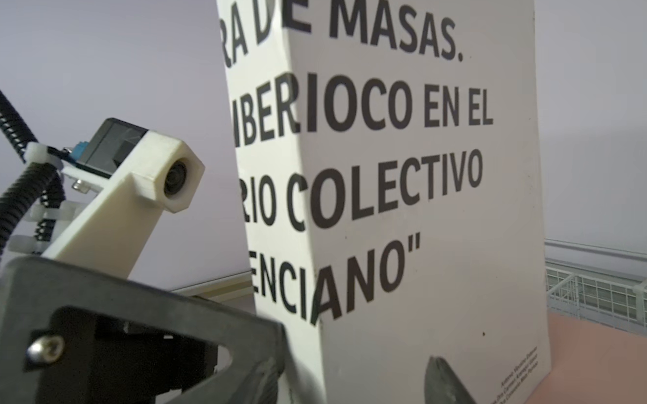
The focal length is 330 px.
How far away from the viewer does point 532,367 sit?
6.94 inches

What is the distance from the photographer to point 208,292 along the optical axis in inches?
19.52

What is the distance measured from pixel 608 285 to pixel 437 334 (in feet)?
1.084

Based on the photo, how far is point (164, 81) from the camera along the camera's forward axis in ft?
1.566

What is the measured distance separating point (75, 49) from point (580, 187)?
637mm

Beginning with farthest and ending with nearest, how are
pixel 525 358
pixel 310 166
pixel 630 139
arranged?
pixel 630 139 > pixel 525 358 > pixel 310 166

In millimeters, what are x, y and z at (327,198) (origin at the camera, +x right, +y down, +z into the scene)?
(2, -1, 98)

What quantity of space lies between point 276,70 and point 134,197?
118 millimetres

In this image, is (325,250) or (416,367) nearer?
(325,250)

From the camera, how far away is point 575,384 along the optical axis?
177mm

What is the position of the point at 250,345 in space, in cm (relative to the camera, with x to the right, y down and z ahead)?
(-2.3, 4.3, 10.9)

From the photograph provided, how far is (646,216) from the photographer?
12.26 inches

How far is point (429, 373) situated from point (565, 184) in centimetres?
39.6

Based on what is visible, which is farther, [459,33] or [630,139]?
[630,139]

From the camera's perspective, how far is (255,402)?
0.279 feet

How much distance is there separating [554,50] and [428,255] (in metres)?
0.379

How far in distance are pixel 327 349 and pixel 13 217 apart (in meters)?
0.129

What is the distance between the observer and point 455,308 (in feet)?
0.447

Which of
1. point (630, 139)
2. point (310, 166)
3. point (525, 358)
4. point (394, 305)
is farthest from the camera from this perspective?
point (630, 139)

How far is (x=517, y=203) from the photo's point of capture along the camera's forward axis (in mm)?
165

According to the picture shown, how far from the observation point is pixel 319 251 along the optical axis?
97 millimetres

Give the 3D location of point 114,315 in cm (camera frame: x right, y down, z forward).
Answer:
(-6.2, 3.2, 10.6)

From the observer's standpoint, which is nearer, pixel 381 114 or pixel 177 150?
pixel 381 114
